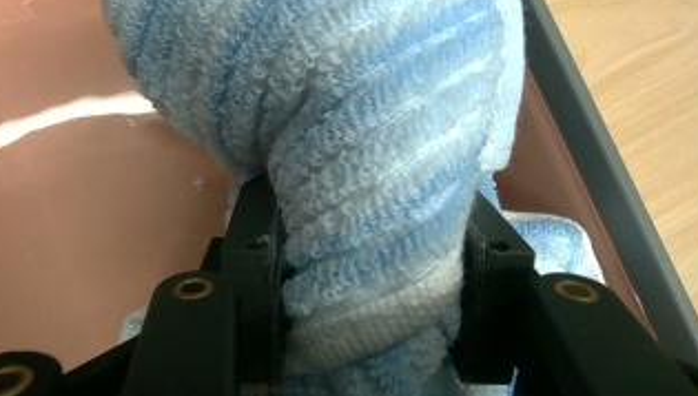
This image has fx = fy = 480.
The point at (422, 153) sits 2.8 inches from the camera.
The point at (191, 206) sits 7.2 inches from the camera.
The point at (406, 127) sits 2.8 inches from the camera.
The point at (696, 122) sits 10.8 inches from the camera.
